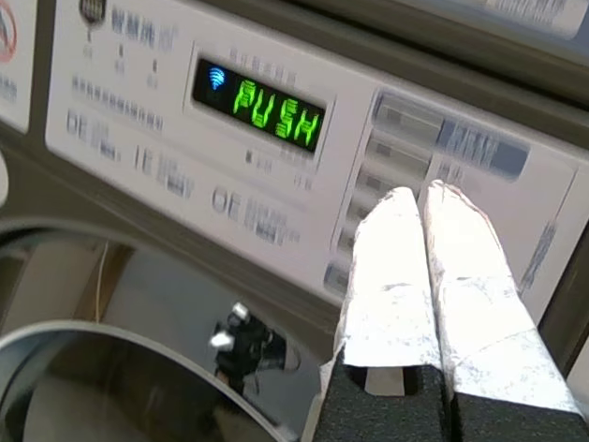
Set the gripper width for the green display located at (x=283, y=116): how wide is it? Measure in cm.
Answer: about 2.1 cm
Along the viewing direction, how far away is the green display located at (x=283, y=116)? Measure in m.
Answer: about 0.275 m
